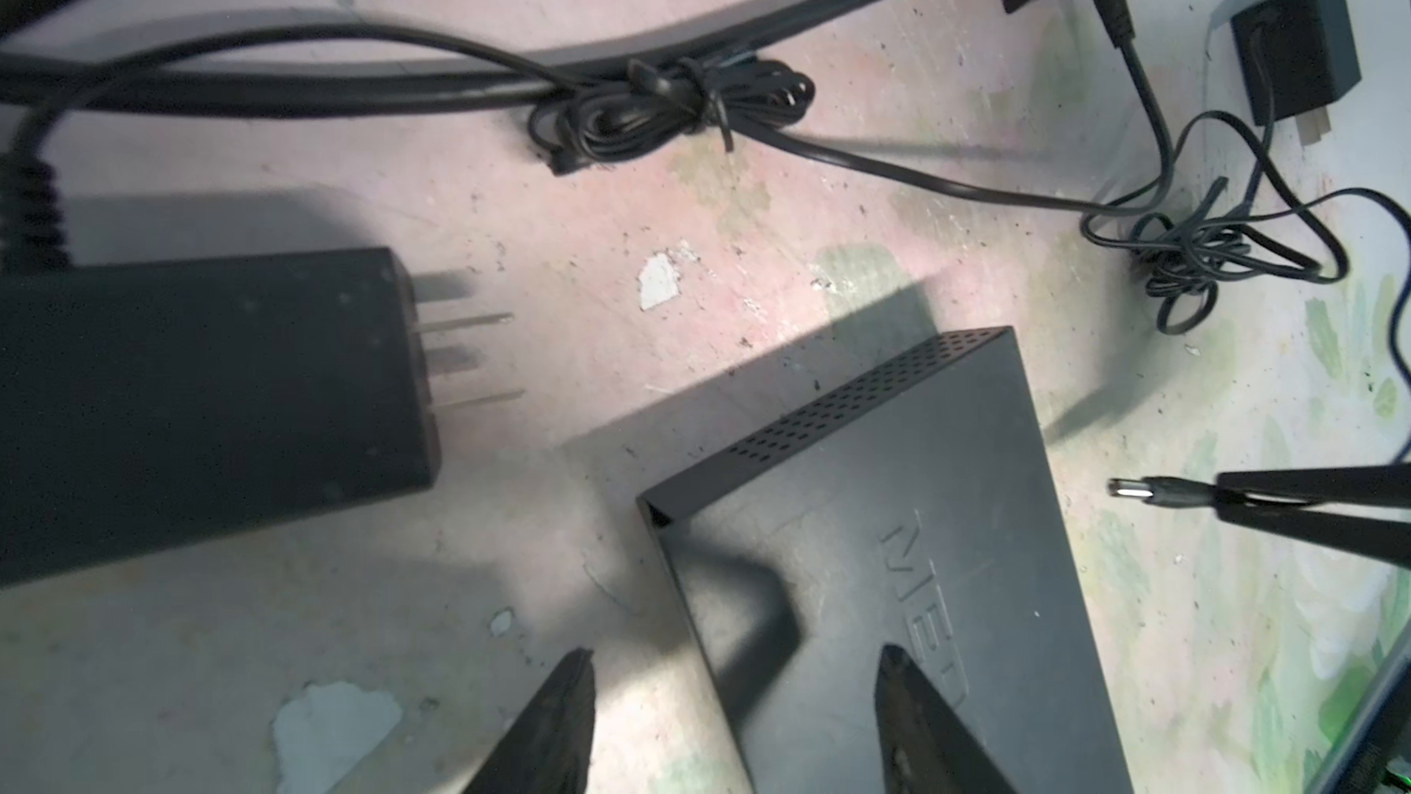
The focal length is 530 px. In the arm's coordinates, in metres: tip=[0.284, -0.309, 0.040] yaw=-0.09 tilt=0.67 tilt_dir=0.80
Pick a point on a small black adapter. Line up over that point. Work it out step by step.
Small black adapter: pixel (1294, 44)
Spot straight below the gripper: (718, 658)
Gap right in the picture ~ 0.271 m
Gap up in the picture ~ 0.180 m
Picture right, in the arm's axes = (cos(yaw), sin(yaw)) = (cos(-0.09), sin(-0.09)) = (0.996, -0.090)
Picture up, in the arm's axes = (-sin(yaw), cos(yaw)) = (0.090, 0.996)
Move = gap right * picture right + gap up * picture up = 0.271 * (0.996, -0.090) + 0.180 * (0.090, 0.996) = (0.286, 0.155) m
New position = tip + move = (0.284, -0.309) + (0.286, 0.155) = (0.570, -0.154) m
Distance to move = sqrt(0.286**2 + 0.155**2) = 0.325 m
Lined up already (within 0.02 m)? 0.325 >= 0.02, so no
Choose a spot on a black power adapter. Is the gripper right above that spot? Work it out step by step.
Black power adapter: pixel (200, 405)
Spot straight below the gripper: (718, 658)
Gap right in the picture ~ -0.073 m
Gap up in the picture ~ 0.046 m
Picture right, in the arm's axes = (cos(yaw), sin(yaw)) = (cos(-0.09), sin(-0.09)) = (0.996, -0.090)
Picture up, in the arm's axes = (-sin(yaw), cos(yaw)) = (0.090, 0.996)
Move = gap right * picture right + gap up * picture up = -0.073 * (0.996, -0.090) + 0.046 * (0.090, 0.996) = (-0.069, 0.052) m
New position = tip + move = (0.284, -0.309) + (-0.069, 0.052) = (0.215, -0.257) m
Distance to move = sqrt((-0.069)**2 + 0.052**2) = 0.086 m
Lined up (within 0.02 m)? 0.086 >= 0.02, so no
